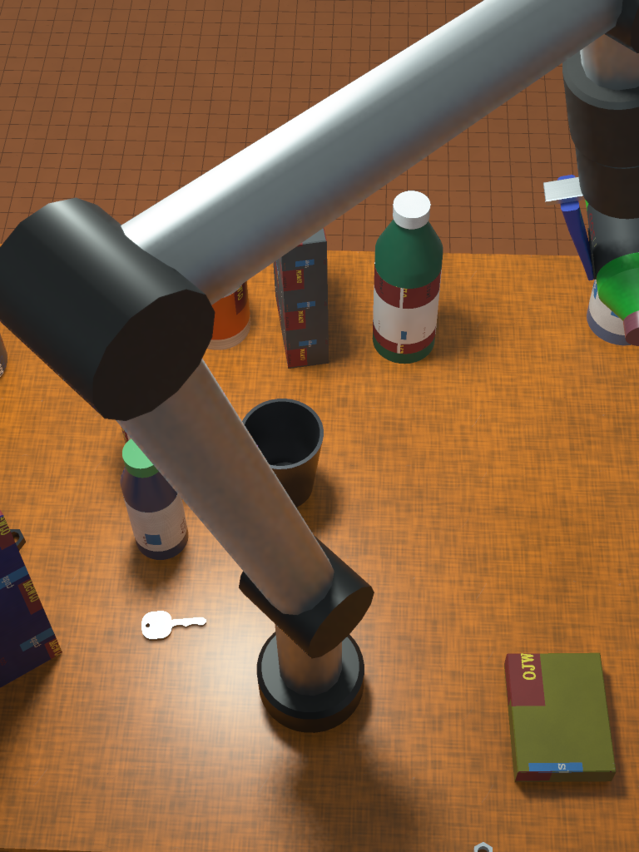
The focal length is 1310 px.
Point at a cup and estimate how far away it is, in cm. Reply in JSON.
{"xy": [288, 443], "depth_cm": 110.7}
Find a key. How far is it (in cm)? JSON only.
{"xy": [165, 625], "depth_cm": 104.2}
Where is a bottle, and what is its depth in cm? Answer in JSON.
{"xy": [152, 507], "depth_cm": 100.9}
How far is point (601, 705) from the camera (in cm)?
98.0
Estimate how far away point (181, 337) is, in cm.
51.5
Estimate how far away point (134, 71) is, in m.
2.313
